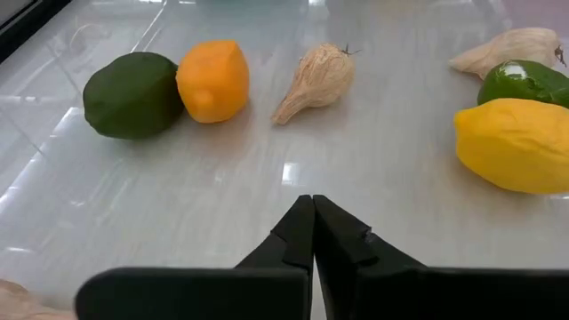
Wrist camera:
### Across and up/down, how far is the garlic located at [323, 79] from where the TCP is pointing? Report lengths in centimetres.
right 1.5 centimetres / up 4.1 centimetres

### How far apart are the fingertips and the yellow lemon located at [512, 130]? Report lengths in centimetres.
12.5 centimetres

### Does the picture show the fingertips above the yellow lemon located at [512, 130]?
no

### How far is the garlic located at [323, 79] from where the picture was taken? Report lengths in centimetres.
20.5 centimetres

